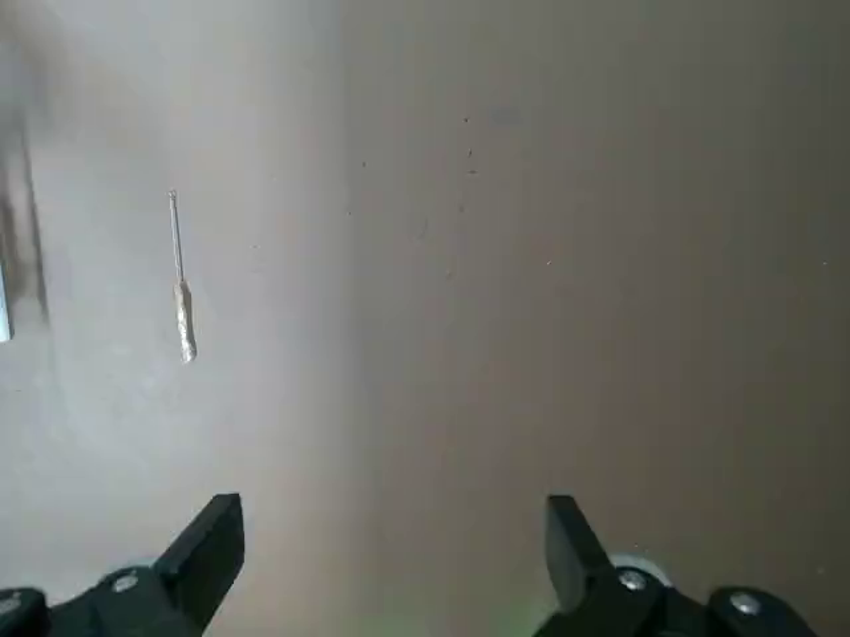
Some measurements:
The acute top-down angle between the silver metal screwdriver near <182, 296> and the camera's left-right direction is 88 deg.
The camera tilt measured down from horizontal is 81 deg.
